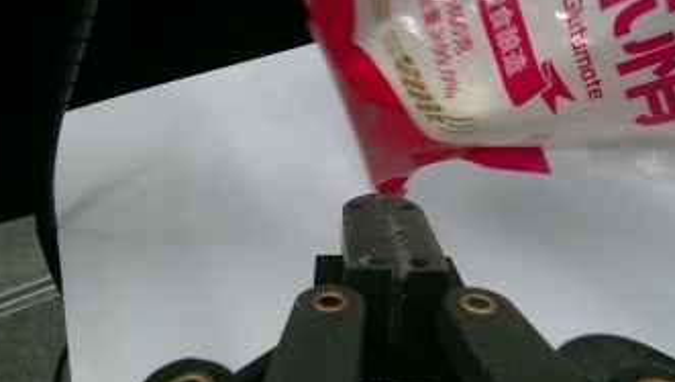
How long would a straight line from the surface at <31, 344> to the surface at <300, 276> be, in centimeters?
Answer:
Around 106.4 centimeters.
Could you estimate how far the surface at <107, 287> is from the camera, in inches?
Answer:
Roughly 9.4 inches from the viewpoint.
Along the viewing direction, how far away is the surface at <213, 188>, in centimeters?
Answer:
Roughly 29.7 centimeters.
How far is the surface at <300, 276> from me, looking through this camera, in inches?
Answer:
9.1 inches or so.
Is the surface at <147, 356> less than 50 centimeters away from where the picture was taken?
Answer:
Yep
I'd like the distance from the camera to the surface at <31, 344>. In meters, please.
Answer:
About 0.993 meters.
